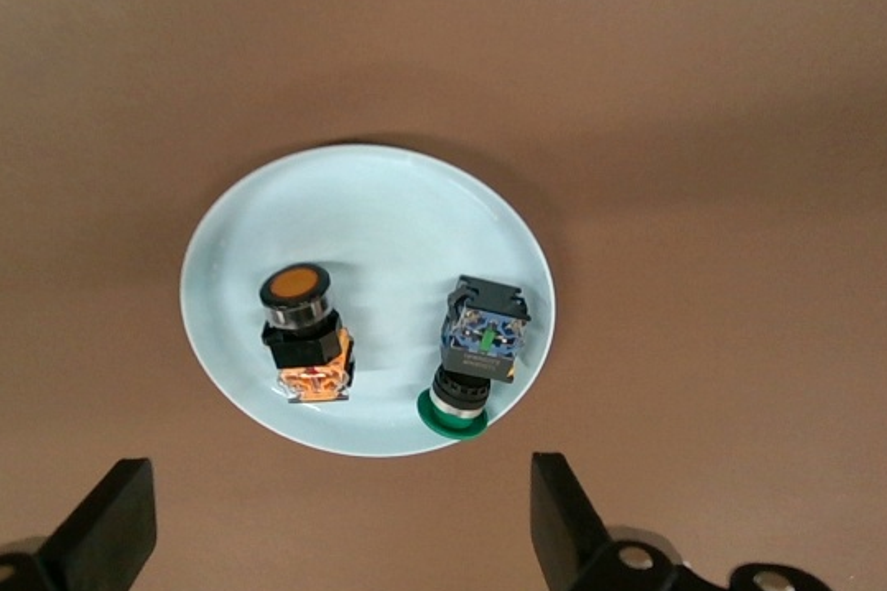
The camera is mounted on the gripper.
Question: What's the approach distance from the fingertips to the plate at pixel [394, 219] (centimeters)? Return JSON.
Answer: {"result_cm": 14.9}

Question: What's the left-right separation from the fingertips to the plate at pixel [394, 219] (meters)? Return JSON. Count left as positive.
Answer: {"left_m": -0.013}

